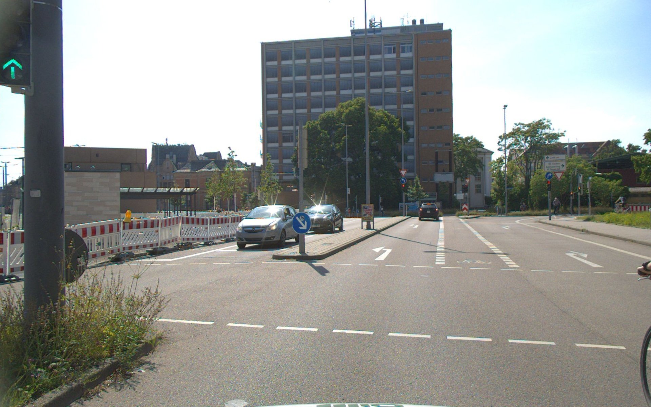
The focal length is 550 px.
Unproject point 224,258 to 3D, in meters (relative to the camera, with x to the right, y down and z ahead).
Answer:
(-3.10, 1.62, 16.01)

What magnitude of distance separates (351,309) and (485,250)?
10956mm

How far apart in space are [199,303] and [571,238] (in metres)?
20.4

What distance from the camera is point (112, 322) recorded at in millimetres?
5224

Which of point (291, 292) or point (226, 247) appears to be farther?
point (226, 247)

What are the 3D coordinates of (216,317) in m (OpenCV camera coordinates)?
(-1.55, 1.51, 7.41)

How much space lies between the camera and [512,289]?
389 inches

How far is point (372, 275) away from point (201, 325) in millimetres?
5656

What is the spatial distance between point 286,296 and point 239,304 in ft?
2.95

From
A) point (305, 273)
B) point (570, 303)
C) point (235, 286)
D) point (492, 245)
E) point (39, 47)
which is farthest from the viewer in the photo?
point (492, 245)

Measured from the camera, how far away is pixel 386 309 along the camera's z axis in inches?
314

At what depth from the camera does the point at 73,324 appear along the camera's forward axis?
5017mm

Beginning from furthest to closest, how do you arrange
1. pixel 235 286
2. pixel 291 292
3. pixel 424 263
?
pixel 424 263
pixel 235 286
pixel 291 292

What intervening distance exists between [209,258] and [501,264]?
8.21 meters

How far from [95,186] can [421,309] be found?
17.9 m

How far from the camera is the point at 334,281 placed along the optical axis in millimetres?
10943

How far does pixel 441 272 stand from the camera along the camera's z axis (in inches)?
485

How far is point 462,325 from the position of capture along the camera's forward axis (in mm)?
7015

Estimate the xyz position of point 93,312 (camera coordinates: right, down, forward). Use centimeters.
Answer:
(-218, 98, 502)

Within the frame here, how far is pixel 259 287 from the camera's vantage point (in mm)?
10082

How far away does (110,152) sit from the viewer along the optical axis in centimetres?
5762

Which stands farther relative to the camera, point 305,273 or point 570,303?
point 305,273

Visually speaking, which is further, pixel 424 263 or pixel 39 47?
pixel 424 263
